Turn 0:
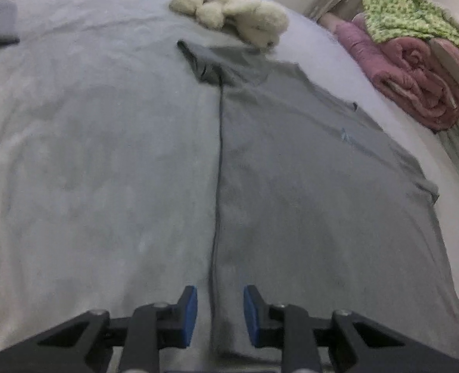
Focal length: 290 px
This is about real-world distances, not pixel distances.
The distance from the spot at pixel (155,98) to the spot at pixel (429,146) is 0.997 m.
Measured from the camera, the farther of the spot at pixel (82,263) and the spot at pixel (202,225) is the spot at pixel (202,225).
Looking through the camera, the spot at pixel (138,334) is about 0.077 m away.
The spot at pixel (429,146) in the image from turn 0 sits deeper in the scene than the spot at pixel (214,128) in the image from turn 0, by 0.563 m.
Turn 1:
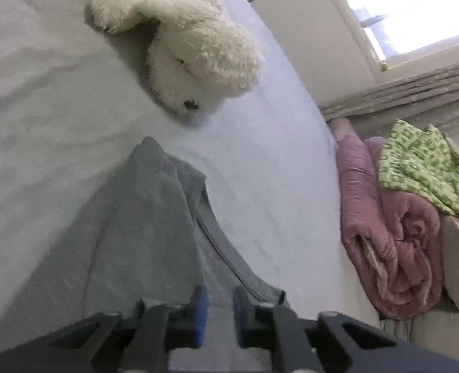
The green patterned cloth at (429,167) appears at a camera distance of 0.833 m.
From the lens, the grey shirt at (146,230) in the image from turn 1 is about 0.208 m away.
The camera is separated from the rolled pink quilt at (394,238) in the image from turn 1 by 0.758 m.
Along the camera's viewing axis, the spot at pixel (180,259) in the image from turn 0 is 0.206 m out.
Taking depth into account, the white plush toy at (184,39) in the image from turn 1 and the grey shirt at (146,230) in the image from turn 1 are 0.191 m apart.
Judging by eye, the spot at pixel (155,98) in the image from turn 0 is 0.320 m from the camera.
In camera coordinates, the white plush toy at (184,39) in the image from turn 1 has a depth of 0.268 m.
